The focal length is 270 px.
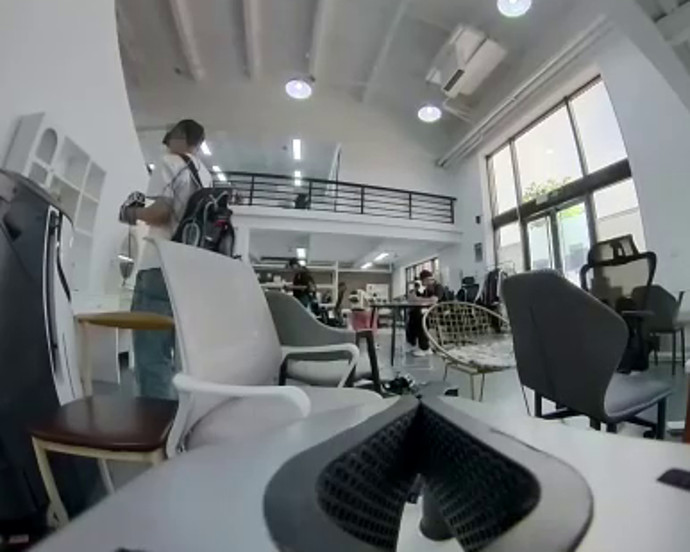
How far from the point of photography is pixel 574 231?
3.427 metres

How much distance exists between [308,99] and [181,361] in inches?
265.44

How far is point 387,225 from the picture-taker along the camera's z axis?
20.408 ft

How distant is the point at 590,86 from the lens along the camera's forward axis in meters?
2.611

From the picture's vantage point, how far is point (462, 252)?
6.336 m

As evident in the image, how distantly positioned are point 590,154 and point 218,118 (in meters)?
7.442

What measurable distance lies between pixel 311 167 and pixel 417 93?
3.054 meters

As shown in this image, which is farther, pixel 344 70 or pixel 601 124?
pixel 344 70

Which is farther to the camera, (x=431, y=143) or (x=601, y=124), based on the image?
(x=431, y=143)

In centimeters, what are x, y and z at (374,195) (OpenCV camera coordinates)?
(65.0, -190.2, 619.2)

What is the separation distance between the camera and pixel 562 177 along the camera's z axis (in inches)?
139.42

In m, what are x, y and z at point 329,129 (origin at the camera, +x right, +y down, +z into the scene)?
(-0.475, -3.399, 5.918)

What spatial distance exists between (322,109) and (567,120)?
17.176ft

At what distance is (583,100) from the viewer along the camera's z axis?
2823mm

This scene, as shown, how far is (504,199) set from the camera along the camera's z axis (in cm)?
512.7

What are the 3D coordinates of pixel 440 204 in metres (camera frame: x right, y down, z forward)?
(2.417, -1.871, 6.483)

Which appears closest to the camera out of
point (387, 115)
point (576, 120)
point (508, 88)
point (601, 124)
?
point (601, 124)

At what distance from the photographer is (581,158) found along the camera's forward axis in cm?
304.7

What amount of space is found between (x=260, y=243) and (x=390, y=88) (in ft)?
15.313

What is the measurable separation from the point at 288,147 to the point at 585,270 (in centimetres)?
633.5

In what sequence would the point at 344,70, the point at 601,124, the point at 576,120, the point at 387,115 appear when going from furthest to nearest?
the point at 387,115, the point at 344,70, the point at 576,120, the point at 601,124

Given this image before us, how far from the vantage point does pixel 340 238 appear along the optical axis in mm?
6486

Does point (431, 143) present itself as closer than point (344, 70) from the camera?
No
